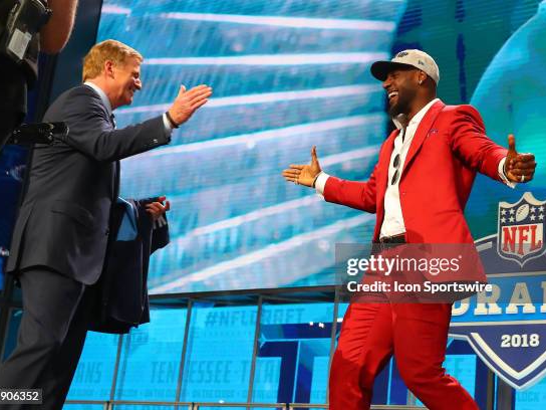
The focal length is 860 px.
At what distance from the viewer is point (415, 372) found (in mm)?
2526

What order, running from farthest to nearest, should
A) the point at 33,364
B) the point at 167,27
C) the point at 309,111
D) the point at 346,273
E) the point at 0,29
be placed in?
the point at 167,27 > the point at 309,111 > the point at 346,273 > the point at 33,364 > the point at 0,29

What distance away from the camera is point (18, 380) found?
2.37 m

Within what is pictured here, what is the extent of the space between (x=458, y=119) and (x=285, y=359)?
2.58 metres

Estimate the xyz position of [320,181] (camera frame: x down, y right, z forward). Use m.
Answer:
(-0.09, 0.18, 3.19)

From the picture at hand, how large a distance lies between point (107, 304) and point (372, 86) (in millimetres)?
2721

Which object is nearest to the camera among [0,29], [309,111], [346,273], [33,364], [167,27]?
[0,29]

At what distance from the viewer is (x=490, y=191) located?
4.34 m

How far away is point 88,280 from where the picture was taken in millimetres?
2591

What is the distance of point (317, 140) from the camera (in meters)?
5.15

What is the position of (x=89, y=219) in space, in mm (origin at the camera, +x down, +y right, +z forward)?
(45, -567, 2653)

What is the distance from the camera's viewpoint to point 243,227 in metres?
5.34

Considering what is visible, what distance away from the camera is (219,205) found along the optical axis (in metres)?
5.52

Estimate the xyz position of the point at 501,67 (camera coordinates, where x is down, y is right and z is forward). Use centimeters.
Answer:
(-72, 120, 448)

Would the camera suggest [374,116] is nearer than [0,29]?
No

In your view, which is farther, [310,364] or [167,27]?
[167,27]

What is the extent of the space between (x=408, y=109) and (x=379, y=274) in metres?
0.62

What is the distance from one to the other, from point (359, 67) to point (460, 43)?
0.66m

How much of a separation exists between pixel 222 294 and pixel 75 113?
2651 millimetres

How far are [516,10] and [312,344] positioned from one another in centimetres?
215

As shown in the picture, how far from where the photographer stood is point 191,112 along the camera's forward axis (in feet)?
8.73

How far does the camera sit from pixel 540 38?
4.38 meters

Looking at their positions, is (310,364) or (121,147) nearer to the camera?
(121,147)
